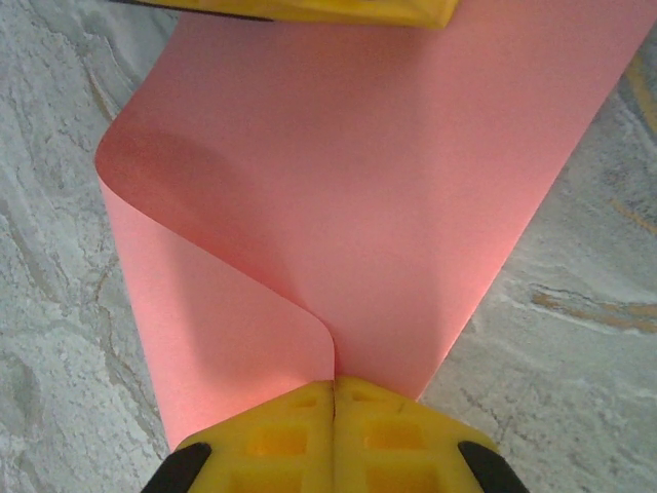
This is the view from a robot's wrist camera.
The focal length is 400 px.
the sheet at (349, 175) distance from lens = 91 millimetres
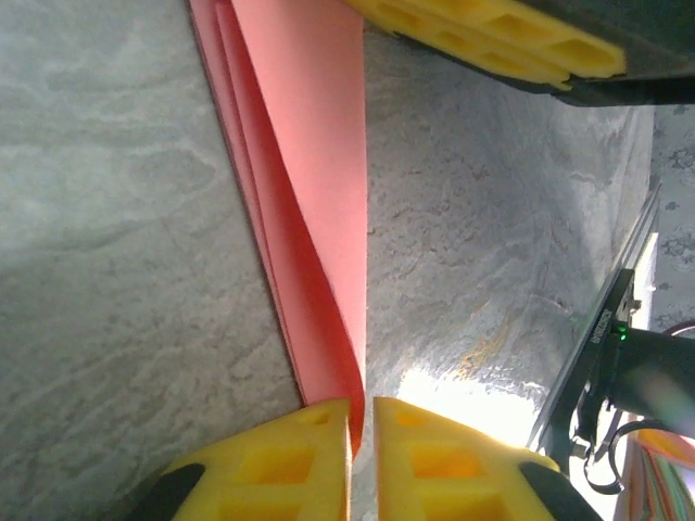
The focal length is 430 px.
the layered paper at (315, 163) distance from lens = 83 millimetres
